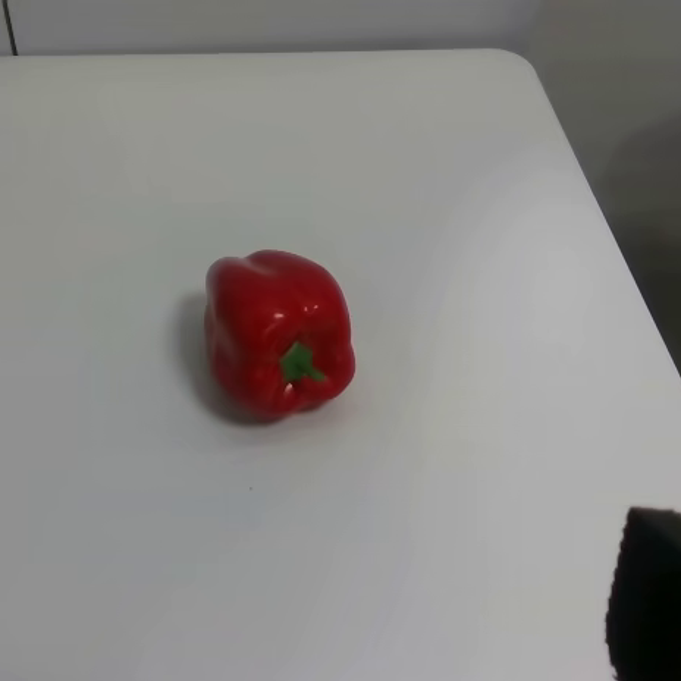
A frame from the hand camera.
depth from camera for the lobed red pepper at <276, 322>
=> 16.3 inches
